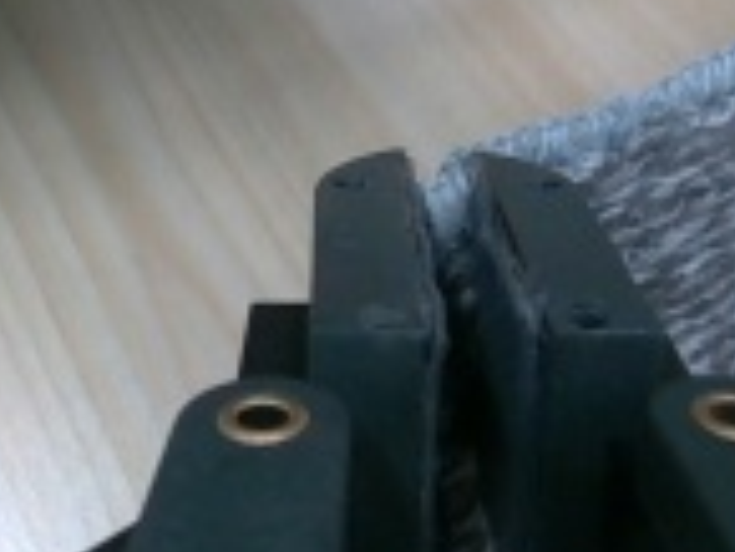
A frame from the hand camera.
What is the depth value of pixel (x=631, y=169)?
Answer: Pixel (x=631, y=169) sits about 0.14 m away.
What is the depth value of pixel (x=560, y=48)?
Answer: Pixel (x=560, y=48) sits about 0.17 m away.
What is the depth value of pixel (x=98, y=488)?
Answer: Pixel (x=98, y=488) sits about 0.14 m away.
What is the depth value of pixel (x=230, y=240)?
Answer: Pixel (x=230, y=240) sits about 0.15 m away.
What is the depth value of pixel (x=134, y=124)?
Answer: Pixel (x=134, y=124) sits about 0.16 m away.
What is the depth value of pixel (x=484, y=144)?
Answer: Pixel (x=484, y=144) sits about 0.15 m away.
